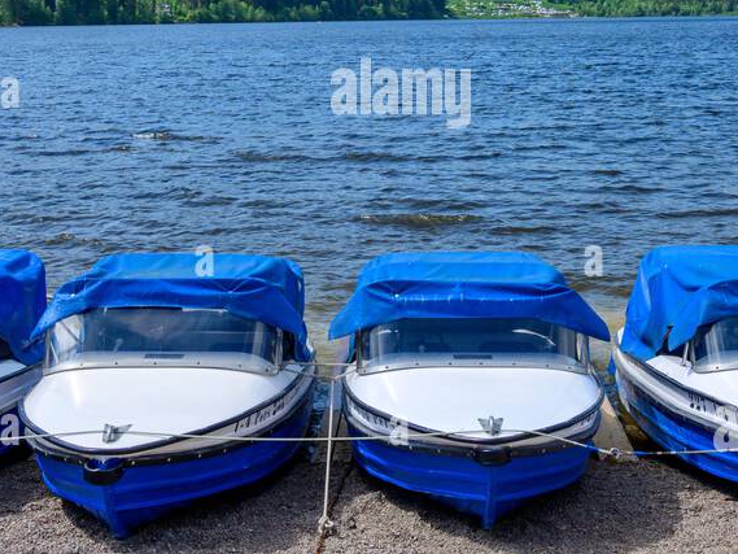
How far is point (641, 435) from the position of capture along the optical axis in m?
15.2

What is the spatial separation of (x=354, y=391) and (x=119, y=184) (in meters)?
28.3

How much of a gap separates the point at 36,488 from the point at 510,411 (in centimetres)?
581

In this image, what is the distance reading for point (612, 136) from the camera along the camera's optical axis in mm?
50455

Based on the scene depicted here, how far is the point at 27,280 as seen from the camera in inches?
603

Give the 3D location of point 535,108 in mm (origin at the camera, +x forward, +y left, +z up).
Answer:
(64137, -9924, 10061)

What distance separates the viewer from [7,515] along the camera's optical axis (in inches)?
506

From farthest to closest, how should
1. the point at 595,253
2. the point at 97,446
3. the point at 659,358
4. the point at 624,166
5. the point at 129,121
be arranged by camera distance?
the point at 129,121 → the point at 624,166 → the point at 595,253 → the point at 659,358 → the point at 97,446

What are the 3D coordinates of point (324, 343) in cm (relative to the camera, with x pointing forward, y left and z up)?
(2123, 84, -124)

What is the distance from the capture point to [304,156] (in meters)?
46.0

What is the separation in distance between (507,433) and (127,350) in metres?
4.90

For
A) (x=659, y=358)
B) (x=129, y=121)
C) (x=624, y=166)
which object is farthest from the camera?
(x=129, y=121)

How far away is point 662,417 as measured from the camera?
1414cm

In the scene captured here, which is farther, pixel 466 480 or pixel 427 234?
pixel 427 234

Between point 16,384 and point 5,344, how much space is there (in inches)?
24.3

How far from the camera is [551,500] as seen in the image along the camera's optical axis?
510 inches

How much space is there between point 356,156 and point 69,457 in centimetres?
3431

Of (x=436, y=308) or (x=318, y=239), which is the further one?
(x=318, y=239)

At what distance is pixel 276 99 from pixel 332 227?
42.0m

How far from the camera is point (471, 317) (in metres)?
13.5

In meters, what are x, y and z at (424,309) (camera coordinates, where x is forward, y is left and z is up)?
(13.43, -0.69, -0.38)

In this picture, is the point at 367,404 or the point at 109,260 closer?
the point at 367,404

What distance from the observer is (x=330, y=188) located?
38167mm
